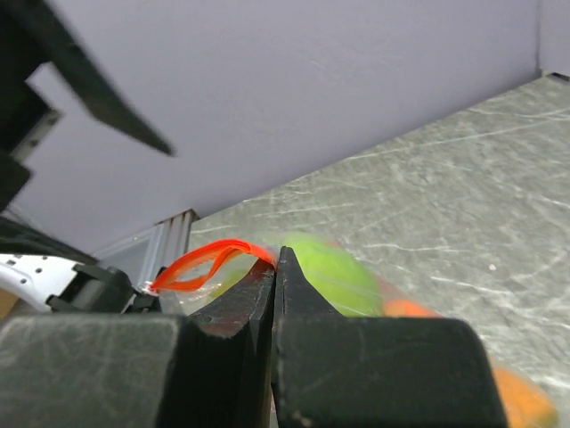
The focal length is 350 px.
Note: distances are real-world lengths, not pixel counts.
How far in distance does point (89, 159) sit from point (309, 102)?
1.364 ft

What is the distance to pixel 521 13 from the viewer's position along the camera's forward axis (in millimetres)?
580

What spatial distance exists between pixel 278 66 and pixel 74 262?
42.0 centimetres

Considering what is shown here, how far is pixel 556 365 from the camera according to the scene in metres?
0.306

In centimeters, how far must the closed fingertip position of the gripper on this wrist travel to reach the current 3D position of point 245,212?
52.1

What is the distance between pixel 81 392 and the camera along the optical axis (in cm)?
3.0

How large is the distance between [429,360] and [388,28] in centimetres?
63.6

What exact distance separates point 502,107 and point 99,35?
0.654 metres

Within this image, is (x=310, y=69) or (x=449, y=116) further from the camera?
(x=449, y=116)

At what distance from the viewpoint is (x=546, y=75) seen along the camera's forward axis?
0.633 m

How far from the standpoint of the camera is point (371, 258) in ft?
1.543

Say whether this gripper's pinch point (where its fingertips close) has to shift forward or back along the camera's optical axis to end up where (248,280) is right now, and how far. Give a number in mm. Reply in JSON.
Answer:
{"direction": "back", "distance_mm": 46}

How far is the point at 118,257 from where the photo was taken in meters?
0.731

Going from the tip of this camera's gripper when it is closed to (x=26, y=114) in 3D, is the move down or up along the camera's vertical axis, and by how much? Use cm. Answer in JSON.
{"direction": "up", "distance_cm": 8.5}

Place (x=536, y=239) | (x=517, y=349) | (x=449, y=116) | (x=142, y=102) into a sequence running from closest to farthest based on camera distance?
(x=517, y=349), (x=536, y=239), (x=142, y=102), (x=449, y=116)

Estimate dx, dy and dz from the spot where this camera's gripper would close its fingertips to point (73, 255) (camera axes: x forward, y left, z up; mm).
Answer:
(68, 132, -9)

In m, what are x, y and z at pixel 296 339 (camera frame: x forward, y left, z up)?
(0.033, 0.000, -0.012)

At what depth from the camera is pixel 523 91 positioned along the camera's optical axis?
0.597 meters

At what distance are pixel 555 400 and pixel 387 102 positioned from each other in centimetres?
50.5

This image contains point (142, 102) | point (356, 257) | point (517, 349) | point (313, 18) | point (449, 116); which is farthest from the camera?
point (449, 116)

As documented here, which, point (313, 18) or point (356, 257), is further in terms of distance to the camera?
point (313, 18)

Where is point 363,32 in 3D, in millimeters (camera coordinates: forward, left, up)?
(564, -117, 291)

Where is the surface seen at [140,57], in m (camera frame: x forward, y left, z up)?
(0.542, 0.237, 0.241)

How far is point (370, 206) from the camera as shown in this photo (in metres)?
0.542

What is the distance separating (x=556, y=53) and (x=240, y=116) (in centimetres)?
55.7

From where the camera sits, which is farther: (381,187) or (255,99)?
(255,99)

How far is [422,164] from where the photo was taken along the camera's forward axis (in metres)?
0.565
